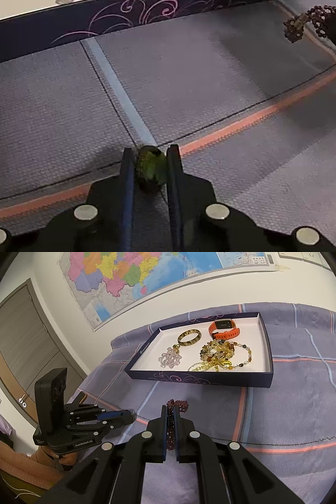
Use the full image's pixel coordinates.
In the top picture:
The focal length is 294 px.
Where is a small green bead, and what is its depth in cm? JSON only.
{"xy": [151, 168], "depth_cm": 12.3}
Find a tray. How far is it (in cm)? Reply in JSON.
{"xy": [99, 26], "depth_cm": 17.6}
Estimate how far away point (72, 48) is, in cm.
17.4
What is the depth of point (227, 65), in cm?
17.8
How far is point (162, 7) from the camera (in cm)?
18.6
